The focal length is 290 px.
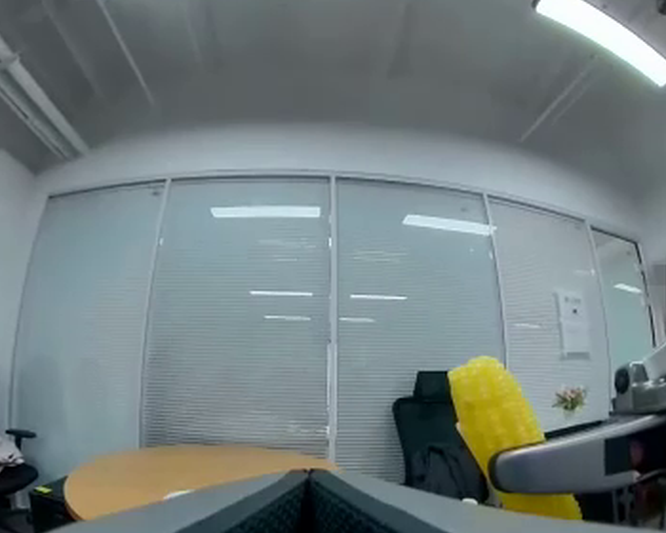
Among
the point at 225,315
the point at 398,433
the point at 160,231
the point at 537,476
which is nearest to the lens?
the point at 537,476

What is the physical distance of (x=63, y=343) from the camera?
1.339 meters

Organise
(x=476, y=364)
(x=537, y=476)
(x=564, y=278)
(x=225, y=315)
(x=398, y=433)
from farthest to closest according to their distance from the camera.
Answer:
1. (x=564, y=278)
2. (x=225, y=315)
3. (x=398, y=433)
4. (x=476, y=364)
5. (x=537, y=476)

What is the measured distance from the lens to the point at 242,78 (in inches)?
88.94

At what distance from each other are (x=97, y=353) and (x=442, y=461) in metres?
2.023

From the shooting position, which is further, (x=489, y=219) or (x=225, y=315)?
(x=489, y=219)

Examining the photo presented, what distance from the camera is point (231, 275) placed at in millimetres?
1623

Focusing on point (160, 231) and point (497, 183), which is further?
point (497, 183)

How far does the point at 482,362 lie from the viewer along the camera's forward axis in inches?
7.13

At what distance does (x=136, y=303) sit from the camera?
58.79 inches

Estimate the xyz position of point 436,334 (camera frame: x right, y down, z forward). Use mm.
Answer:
(621, 383, 1630)

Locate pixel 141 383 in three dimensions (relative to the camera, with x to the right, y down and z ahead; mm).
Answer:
(-1089, 626, 1322)

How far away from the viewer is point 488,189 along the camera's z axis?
6.843ft

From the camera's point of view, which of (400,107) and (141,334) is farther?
(400,107)

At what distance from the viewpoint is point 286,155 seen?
1.987 m

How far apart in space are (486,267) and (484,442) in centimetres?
193.1

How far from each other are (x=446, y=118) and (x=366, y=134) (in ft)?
2.505

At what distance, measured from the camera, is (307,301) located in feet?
5.293

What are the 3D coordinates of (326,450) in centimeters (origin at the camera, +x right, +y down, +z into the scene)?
(-2.2, 96.9, 131.6)

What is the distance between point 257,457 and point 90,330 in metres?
1.325

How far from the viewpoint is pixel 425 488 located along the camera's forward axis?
3.299 feet

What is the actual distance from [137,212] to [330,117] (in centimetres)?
154.3

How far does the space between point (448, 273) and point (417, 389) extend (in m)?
0.786
